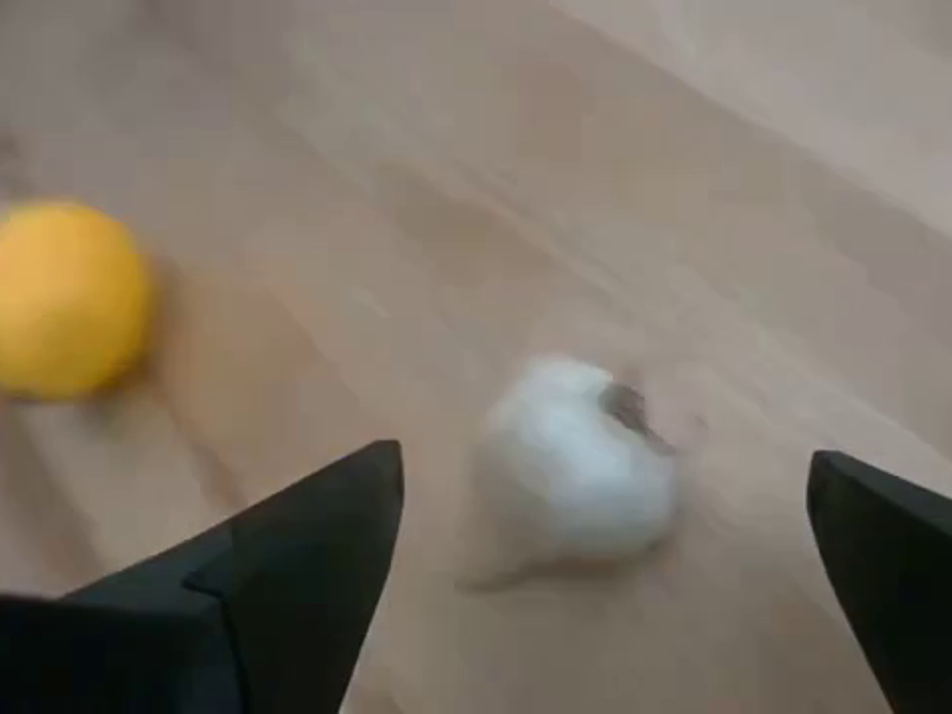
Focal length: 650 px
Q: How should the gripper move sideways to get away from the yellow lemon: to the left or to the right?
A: right
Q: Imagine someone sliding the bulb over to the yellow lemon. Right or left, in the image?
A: left
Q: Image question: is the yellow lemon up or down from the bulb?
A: up
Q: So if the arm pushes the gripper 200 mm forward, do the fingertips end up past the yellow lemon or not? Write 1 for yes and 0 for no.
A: 1
